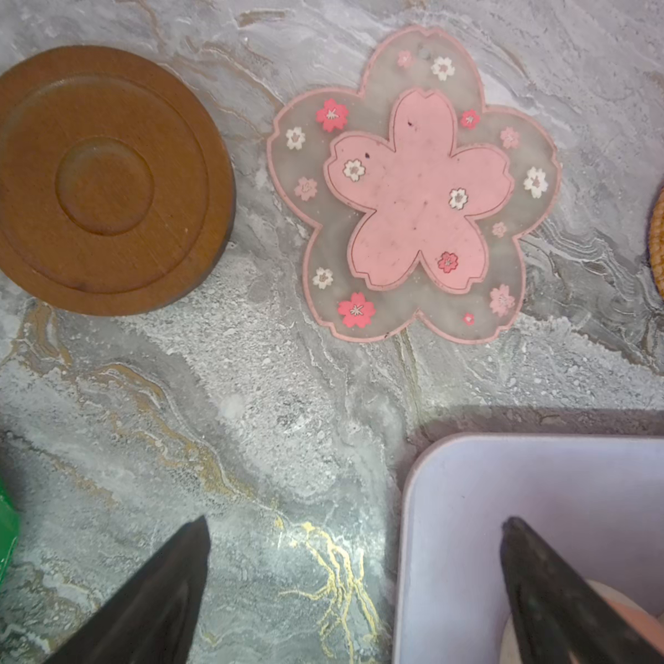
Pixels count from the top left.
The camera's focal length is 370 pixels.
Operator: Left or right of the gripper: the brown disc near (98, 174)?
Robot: left
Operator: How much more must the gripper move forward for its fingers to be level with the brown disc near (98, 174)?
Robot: 0.115 meters
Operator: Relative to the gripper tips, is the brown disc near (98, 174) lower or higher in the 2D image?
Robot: higher
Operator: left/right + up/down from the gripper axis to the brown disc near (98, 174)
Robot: 0.114 meters to the left and 0.070 meters up
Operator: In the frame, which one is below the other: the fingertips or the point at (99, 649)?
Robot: the point at (99, 649)
